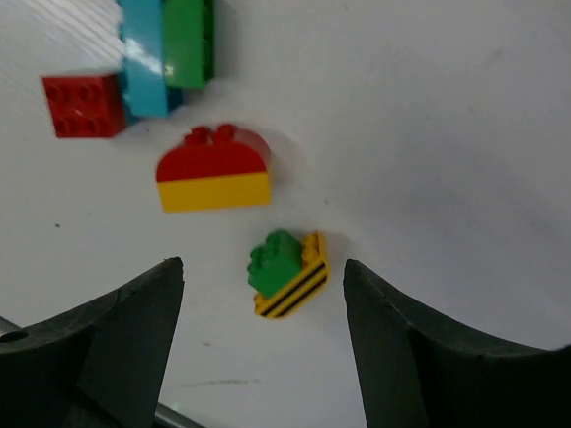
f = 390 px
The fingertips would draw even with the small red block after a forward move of 0.088 m.
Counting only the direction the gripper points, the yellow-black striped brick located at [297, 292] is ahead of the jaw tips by 0.040 m.
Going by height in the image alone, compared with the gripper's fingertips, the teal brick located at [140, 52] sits higher.
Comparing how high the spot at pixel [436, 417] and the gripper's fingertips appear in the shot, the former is lower.
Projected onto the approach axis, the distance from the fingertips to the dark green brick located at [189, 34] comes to 0.101 m.
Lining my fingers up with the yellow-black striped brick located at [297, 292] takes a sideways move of 0.019 m right.
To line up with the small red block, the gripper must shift left.
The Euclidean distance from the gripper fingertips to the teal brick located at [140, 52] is 0.120 m.
